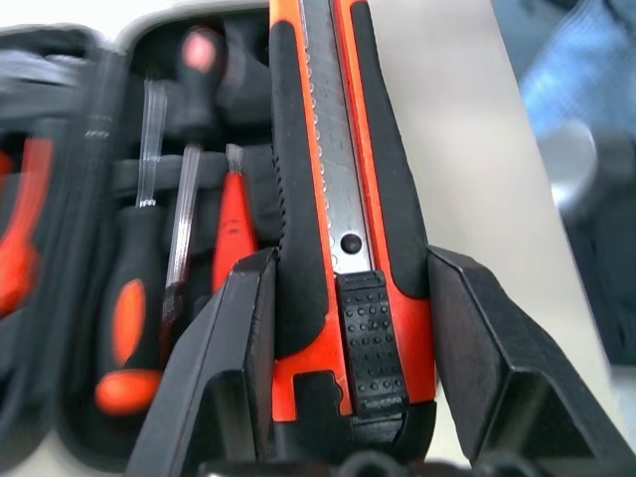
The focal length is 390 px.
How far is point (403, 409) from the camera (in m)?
0.09
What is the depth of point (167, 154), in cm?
19.8
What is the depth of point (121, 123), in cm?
20.2
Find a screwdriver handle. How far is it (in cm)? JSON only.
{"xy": [129, 348], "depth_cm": 14.4}
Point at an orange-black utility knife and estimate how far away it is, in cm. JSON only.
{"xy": [354, 368], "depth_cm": 8.9}
